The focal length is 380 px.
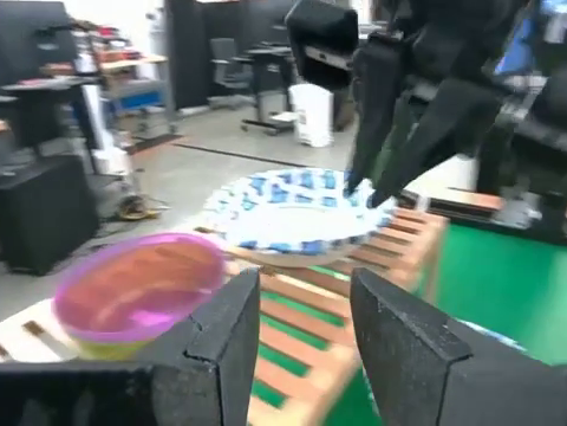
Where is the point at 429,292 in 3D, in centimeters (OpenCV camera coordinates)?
(17.6, 9.7, 46.7)

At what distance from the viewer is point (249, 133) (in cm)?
522.8

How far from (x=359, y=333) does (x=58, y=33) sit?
3562mm

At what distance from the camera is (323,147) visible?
4521mm

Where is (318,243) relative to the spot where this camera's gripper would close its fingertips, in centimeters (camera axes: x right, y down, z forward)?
(2.1, 0.4, 19.7)

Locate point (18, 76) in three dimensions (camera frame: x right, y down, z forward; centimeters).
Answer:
(-191.4, -98.6, 268.3)

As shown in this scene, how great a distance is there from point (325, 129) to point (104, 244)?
2.87m

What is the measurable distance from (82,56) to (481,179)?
3.25 m

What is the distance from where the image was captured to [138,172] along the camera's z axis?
4095 millimetres

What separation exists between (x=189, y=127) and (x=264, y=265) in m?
5.74

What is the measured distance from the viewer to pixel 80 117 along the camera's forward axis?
3.40 m

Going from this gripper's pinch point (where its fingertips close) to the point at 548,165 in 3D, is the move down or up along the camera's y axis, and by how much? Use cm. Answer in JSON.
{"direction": "up", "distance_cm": 4.4}

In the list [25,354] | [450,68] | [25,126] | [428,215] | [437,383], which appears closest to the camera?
[437,383]

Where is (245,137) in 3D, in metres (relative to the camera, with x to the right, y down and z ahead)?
(-0.511, -0.991, 5.058)

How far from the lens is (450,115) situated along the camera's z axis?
211 mm

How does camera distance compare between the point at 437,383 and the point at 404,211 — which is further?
the point at 404,211

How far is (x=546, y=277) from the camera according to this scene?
601 millimetres

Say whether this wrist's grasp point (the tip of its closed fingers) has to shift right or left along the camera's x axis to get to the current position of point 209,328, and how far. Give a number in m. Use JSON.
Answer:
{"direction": "left", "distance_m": 0.020}

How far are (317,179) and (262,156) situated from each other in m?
3.92

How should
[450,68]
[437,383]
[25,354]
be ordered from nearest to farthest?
[437,383] → [450,68] → [25,354]

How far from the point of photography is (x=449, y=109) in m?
0.21

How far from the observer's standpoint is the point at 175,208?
10.473 ft

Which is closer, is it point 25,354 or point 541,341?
point 25,354

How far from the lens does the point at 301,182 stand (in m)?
0.43

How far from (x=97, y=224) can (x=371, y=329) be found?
10.409 ft

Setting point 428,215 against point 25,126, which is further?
point 25,126

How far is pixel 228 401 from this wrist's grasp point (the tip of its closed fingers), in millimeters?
50
